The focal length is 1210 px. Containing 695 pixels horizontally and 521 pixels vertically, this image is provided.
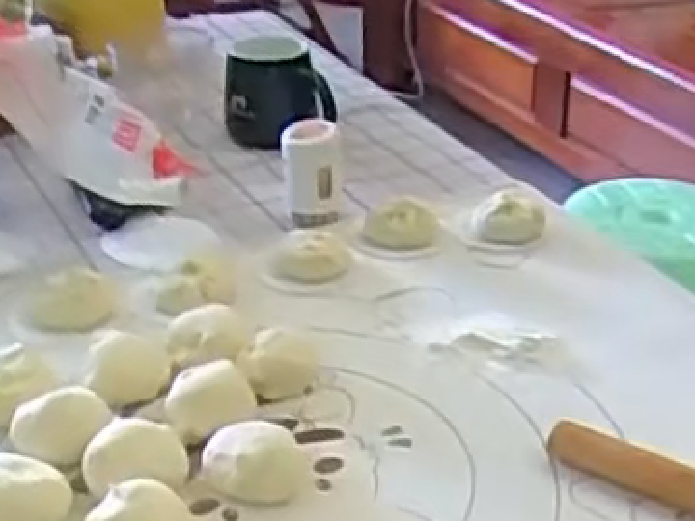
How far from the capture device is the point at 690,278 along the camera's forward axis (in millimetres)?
1506

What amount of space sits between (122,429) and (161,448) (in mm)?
26

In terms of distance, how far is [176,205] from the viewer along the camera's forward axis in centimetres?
106.9

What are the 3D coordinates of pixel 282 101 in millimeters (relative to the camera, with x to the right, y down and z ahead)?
(-64, -158, 1202)

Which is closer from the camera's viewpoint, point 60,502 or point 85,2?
point 60,502

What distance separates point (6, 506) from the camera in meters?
0.684

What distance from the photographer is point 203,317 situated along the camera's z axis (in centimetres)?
82.4

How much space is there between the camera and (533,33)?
6.822ft

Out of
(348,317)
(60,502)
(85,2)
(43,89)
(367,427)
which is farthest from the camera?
(85,2)

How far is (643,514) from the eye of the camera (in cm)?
67.9

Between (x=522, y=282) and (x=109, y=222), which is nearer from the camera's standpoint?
(x=522, y=282)

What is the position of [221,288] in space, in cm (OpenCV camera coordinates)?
(-9.3, 2.1, 89.2)

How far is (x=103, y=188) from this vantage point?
106.6 centimetres

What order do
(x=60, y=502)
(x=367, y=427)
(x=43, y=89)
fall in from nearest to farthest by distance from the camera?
(x=60, y=502)
(x=367, y=427)
(x=43, y=89)

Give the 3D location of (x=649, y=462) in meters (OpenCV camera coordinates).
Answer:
(0.174, 0.117, 0.690)

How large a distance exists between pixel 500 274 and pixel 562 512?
0.286m

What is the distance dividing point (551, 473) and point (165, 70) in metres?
0.748

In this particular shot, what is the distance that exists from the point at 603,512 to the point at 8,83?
0.586 m

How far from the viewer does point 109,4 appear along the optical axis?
1290 millimetres

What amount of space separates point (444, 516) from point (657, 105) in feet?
4.156

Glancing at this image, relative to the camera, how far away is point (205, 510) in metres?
0.702

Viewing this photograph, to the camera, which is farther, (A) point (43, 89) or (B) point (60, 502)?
(A) point (43, 89)

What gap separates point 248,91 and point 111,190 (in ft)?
0.696
